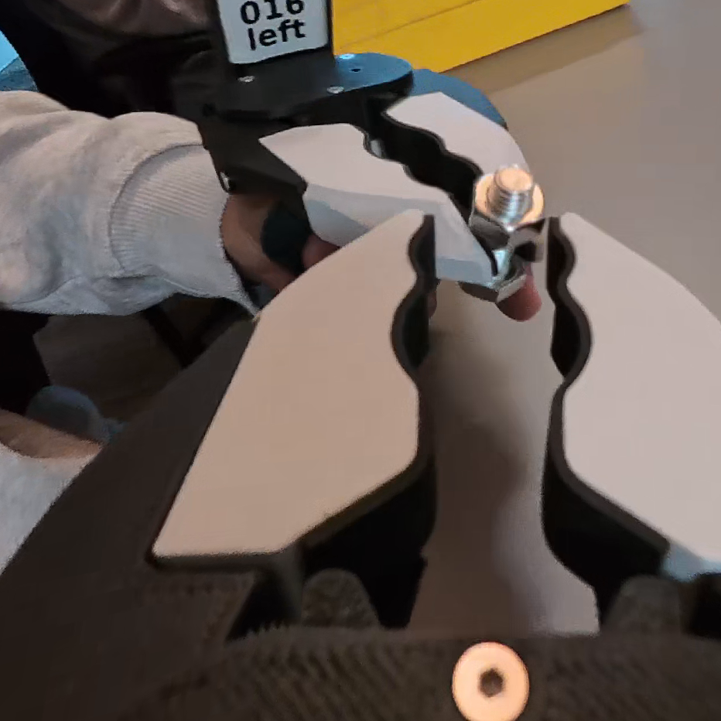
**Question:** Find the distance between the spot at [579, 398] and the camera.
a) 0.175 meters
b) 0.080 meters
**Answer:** b

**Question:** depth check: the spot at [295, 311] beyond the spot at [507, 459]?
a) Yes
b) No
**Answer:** b

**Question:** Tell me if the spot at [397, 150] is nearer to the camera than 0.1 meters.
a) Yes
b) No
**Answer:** b

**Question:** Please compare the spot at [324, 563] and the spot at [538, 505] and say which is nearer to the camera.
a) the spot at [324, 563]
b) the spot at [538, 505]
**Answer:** a

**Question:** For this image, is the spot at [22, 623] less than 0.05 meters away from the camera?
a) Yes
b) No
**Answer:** b

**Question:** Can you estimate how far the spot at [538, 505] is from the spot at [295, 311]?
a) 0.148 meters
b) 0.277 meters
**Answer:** a

